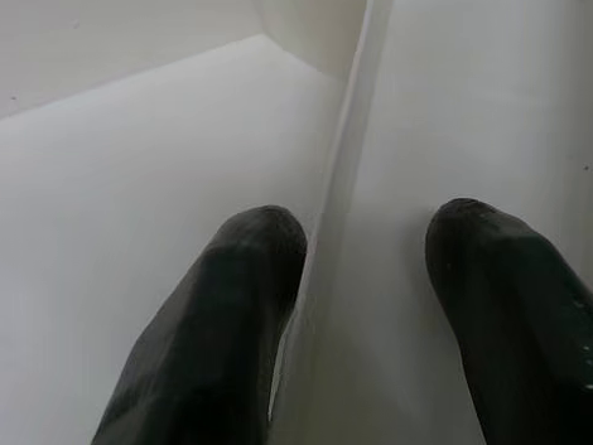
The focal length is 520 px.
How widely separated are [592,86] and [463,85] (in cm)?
3.0

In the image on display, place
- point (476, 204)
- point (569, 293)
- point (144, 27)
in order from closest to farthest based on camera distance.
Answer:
1. point (569, 293)
2. point (476, 204)
3. point (144, 27)

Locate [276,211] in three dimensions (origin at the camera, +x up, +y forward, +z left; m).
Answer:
(0.002, 0.092, 0.003)

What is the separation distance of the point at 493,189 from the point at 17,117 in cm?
13.1

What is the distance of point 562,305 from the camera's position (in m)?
0.063

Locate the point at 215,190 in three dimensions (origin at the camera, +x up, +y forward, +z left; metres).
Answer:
(0.008, 0.131, 0.020)

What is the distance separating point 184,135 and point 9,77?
5.0 centimetres

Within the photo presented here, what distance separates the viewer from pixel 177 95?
14.5 cm

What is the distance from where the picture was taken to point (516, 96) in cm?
12.1

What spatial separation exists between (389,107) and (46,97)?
9.7cm

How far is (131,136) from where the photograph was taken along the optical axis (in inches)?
5.62

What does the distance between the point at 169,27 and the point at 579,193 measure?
110 mm

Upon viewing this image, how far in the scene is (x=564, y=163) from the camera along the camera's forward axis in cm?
11.3

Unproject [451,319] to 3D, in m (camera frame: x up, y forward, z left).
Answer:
(-0.016, 0.085, -0.025)

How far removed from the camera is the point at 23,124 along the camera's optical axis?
15.0cm

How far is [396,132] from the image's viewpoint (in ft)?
0.398

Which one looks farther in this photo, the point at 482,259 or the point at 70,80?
the point at 70,80

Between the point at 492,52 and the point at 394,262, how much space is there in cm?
6.1

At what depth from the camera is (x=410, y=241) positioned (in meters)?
0.110

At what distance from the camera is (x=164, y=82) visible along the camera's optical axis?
0.146 m

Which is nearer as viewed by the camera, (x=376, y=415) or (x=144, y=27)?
(x=376, y=415)

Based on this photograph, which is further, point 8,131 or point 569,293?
point 8,131

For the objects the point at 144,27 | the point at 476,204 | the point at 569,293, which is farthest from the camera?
the point at 144,27
